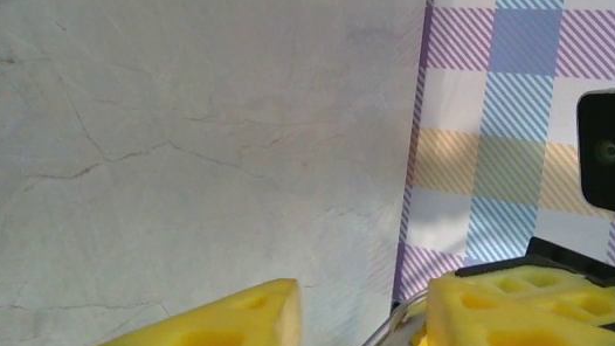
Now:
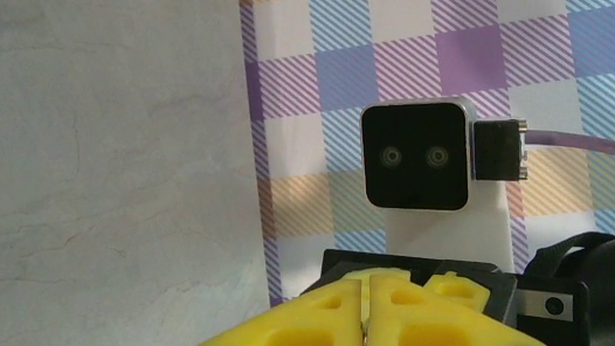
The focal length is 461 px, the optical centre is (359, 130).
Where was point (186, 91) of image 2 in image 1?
[377, 24]
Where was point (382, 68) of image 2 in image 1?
[567, 38]
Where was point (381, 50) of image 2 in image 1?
[571, 19]
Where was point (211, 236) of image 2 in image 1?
[369, 169]
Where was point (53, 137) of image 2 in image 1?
[278, 43]
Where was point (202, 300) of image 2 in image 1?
[352, 227]
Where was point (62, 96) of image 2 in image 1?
[290, 5]
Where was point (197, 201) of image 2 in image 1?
[365, 133]
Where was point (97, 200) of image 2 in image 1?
[297, 111]
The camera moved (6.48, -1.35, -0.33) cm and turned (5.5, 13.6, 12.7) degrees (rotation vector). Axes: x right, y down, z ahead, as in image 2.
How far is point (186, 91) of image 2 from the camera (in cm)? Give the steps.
Match in image 1: (377, 24)
Lens distortion: small
With the camera's turn undone = (377, 24) rotated by (-5.5, -13.6, -12.7) degrees = (249, 78)
Shift in x = 249 - 186 = 63 px
Pixels from centre = 249 - 359 = -110 px
Depth = (focal length · move right - pixels from centre · move ahead) / shift = (461 · 6.48 - (-110) · (-0.33)) / 63 = (2987.28 - 36.3) / 63 = 2950.98 / 63 = 46.8 cm
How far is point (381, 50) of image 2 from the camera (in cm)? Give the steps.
Match in image 1: (571, 19)
Lens distortion: small
With the camera's turn undone = (571, 19) rotated by (-5.5, -13.6, -12.7) degrees = (426, 42)
Shift in x = 426 - 381 = 45 px
Pixels from centre = 426 - 359 = 67 px
Depth = (focal length · move right - pixels from centre · move ahead) / shift = (461 · 6.48 - 67 · (-0.33)) / 45 = (2987.28 - (-22.11)) / 45 = 3009.39 / 45 = 66.9 cm
